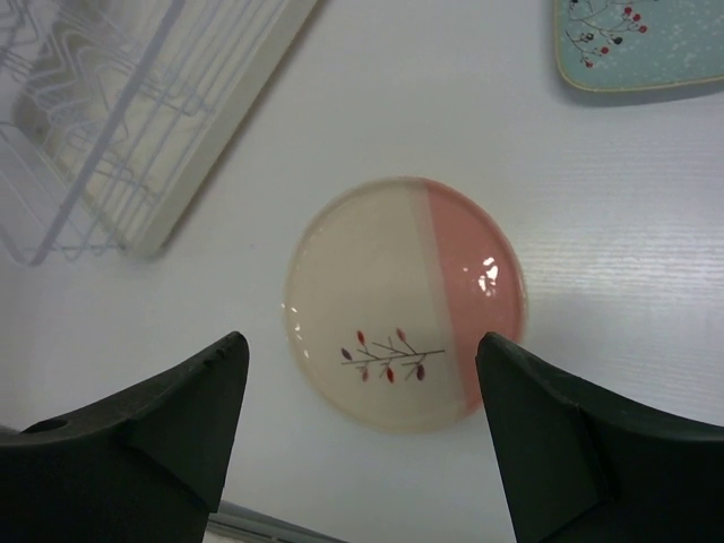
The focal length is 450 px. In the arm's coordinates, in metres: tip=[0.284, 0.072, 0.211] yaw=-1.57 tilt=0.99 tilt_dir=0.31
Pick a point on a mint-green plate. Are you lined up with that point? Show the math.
Mint-green plate: pixel (614, 44)
Going straight down, the gripper lands at: (483, 323)
Gap right in the image ≈ 0.102 m
Gap up in the image ≈ 0.197 m
Image right, in the arm's axes = (cos(yaw), sin(yaw)) = (cos(-1.57), sin(-1.57)) = (0.001, -1.000)
Image up, in the arm's axes = (-sin(yaw), cos(yaw)) = (1.000, 0.001)
Move = gap right × image right + gap up × image up = 0.102 × (0.001, -1.000) + 0.197 × (1.000, 0.001) = (0.197, -0.102) m
New position = tip + move = (0.284, 0.072) + (0.197, -0.102) = (0.481, -0.030) m
Distance to move = √(0.197² + (-0.102)²) = 0.222 m
Lined up (within 0.02 m)? 0.222 ≥ 0.02, so no
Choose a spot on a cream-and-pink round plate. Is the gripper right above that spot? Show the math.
Cream-and-pink round plate: pixel (403, 272)
Going straight down, the gripper lands at: (483, 323)
Gap right in the image ≈ -0.062 m
Gap up in the image ≈ 0.043 m
Image right, in the arm's axes = (cos(yaw), sin(yaw)) = (cos(-1.57), sin(-1.57)) = (0.001, -1.000)
Image up, in the arm's axes = (-sin(yaw), cos(yaw)) = (1.000, 0.001)
Move = gap right × image right + gap up × image up = -0.062 × (0.001, -1.000) + 0.043 × (1.000, 0.001) = (0.043, 0.062) m
New position = tip + move = (0.284, 0.072) + (0.043, 0.062) = (0.327, 0.134) m
Distance to move = √(0.043² + 0.062²) = 0.075 m
Lined up (within 0.02 m)? 0.075 ≥ 0.02, so no
